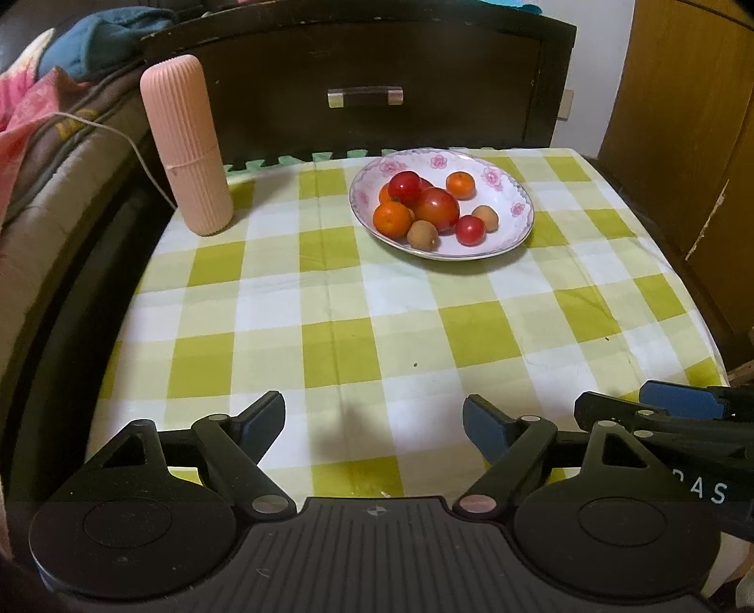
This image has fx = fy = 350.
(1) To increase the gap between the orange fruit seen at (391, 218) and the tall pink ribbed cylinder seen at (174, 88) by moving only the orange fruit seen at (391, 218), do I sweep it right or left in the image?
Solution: Right.
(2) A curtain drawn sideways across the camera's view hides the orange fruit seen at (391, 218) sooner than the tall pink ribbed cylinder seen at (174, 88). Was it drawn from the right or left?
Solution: Right.
